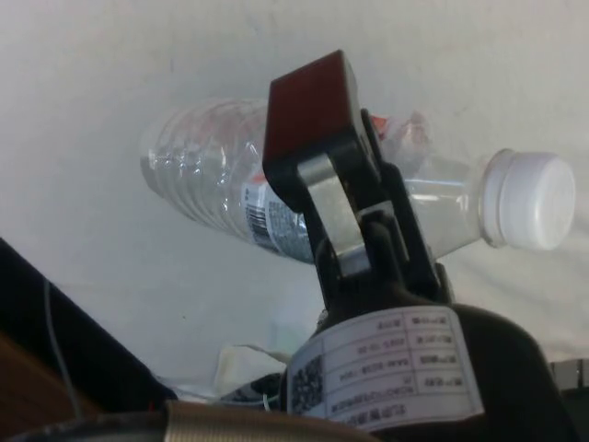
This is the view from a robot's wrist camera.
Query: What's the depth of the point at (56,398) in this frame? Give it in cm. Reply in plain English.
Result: Somewhere near 100.0 cm.
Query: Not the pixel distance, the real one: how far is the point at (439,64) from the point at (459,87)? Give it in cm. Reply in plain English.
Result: It's about 3.2 cm.
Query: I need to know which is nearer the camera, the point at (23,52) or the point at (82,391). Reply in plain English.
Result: Should be the point at (23,52).
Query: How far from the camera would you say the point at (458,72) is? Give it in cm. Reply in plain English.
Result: Its depth is about 48.8 cm.
